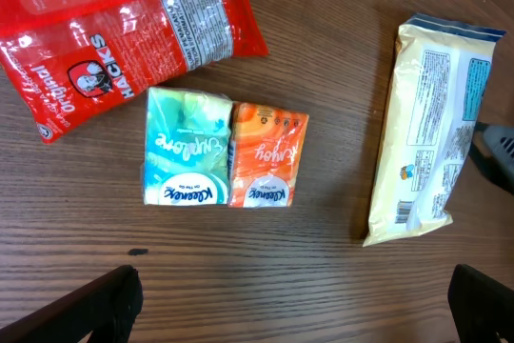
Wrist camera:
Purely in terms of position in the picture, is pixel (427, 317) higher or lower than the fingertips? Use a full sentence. Pixel (427, 317) is lower in the picture.
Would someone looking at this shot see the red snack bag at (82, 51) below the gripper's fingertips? No.
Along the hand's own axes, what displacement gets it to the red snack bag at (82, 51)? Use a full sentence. The move that takes the tool tip to the red snack bag at (82, 51), in its own frame, is 102 millimeters to the left, 60 millimeters up and 86 millimeters forward.
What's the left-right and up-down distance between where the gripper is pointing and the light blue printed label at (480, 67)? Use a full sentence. To face the light blue printed label at (480, 67) head-on, the hand should translate 181 millimeters to the right and 33 millimeters up.
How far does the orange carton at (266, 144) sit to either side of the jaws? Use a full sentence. The sideways correction needed to align the end effector with the orange carton at (266, 144) is 20 millimeters to the left.
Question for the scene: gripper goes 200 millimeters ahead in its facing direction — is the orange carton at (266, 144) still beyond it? No
